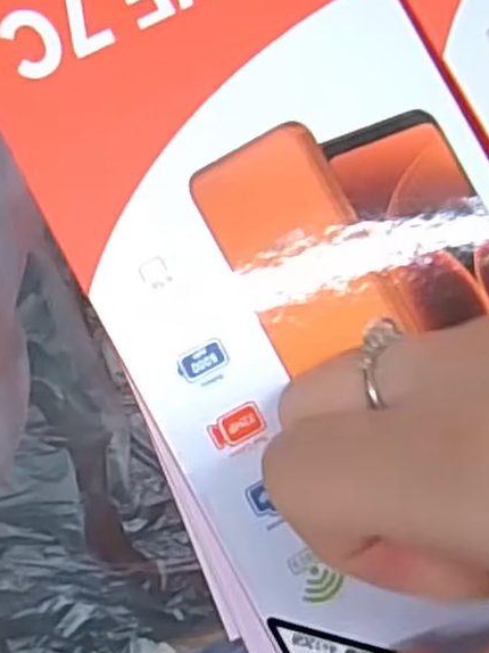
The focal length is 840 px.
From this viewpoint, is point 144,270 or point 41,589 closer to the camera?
point 144,270

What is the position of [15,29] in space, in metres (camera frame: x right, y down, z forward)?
(-0.048, -0.062, 0.176)

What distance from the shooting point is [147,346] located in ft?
0.56

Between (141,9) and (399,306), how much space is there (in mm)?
83

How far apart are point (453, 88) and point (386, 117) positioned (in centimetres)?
1.7

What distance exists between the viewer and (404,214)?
0.18 meters

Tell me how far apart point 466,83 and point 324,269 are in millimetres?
53

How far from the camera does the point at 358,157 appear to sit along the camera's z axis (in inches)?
7.12

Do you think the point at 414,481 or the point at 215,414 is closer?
the point at 414,481

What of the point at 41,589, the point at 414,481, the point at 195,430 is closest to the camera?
the point at 414,481

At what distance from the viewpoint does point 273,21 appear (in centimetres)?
18.2

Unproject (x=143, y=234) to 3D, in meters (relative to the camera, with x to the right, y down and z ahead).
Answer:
(-0.021, -0.019, 0.174)

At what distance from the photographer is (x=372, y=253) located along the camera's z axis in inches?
6.98

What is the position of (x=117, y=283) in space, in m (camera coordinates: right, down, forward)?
(-0.026, -0.009, 0.173)

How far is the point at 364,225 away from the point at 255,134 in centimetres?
3.0

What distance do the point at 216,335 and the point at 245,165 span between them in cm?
3.7

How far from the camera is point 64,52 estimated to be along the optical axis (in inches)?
6.98

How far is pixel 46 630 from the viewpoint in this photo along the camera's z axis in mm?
322

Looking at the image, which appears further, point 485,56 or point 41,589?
point 41,589

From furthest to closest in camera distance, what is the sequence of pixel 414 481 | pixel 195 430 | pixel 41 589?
pixel 41 589, pixel 195 430, pixel 414 481

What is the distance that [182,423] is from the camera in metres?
0.17

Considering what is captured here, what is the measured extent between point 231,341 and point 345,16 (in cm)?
7.5

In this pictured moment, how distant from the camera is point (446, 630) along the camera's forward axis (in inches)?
6.66
